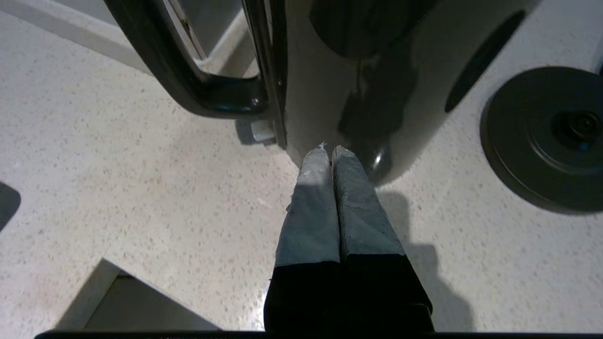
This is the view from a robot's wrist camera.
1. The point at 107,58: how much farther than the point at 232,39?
5.0 cm.
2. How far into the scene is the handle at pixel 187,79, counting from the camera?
17.1 cm.
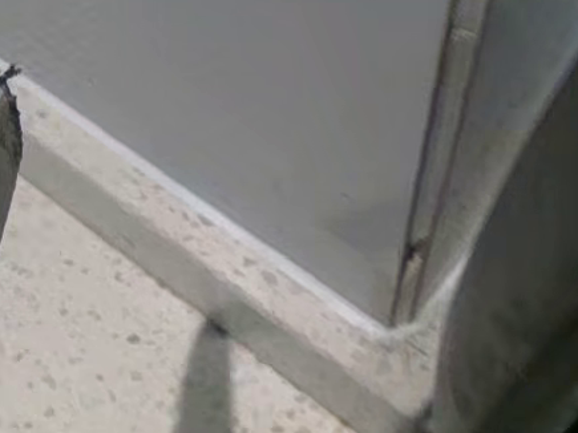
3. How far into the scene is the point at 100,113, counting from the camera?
26.0 cm.
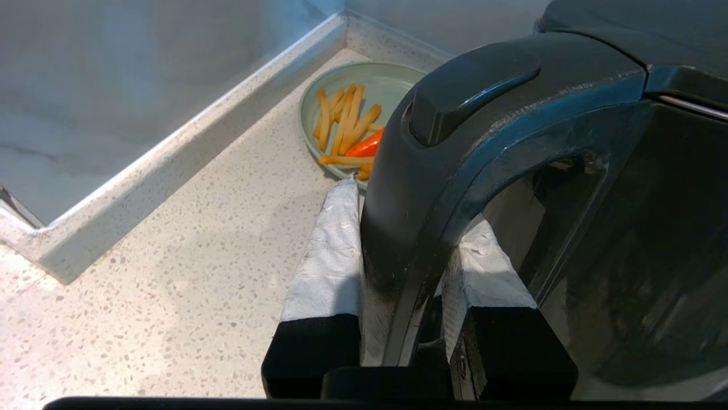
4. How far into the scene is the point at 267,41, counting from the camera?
38.7 cm.
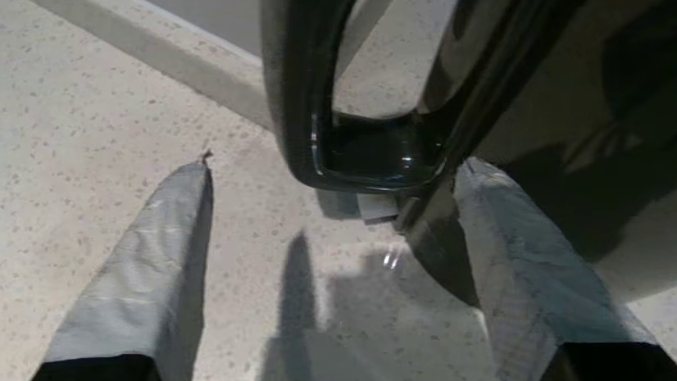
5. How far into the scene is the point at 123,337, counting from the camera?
8.0 cm.
